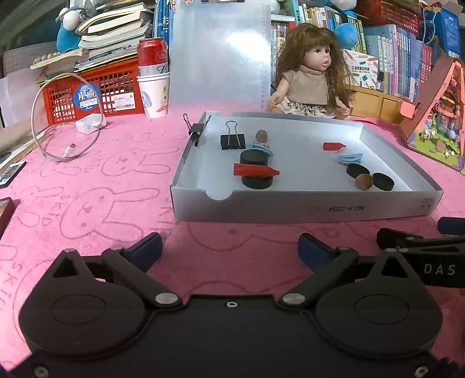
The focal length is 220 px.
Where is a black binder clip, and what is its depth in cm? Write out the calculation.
Location: (232, 141)
Edges: (220, 135), (244, 134)
Size in the image = √((244 − 220)² + (135 − 134)²) = 24 px
True size ≈ 3.3 cm
Distance = focal length × true size / size in the image = 220 × 3.3 / 24 = 30.2 cm
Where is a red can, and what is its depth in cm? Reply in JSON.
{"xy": [152, 53], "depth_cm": 36.6}
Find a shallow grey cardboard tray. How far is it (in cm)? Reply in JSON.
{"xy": [305, 208], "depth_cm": 16.9}
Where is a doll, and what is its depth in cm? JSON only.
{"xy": [309, 76], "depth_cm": 40.3}
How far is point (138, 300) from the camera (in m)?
0.055
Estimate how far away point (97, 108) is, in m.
0.486
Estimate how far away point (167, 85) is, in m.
0.432
